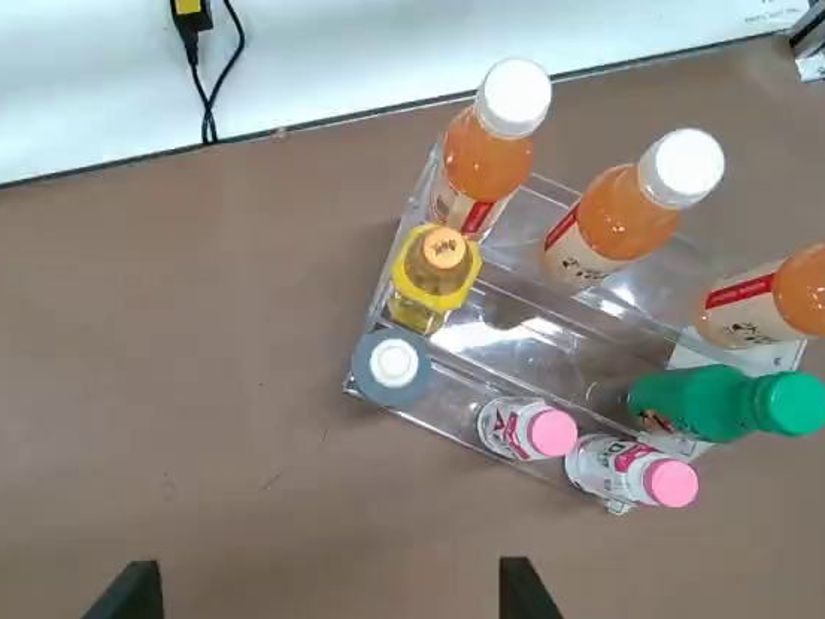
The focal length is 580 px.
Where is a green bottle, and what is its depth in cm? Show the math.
Pixel: (709, 403)
Opposite edges: (729, 367), (729, 440)
Size in the image = 440 - 367 = 73 px
True size ≈ 5.8 cm
Distance = focal length × true size / size in the image = 580 × 5.8 / 73 = 46.1 cm
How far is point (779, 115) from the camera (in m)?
0.702
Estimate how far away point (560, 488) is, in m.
0.675
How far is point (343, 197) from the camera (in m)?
0.707
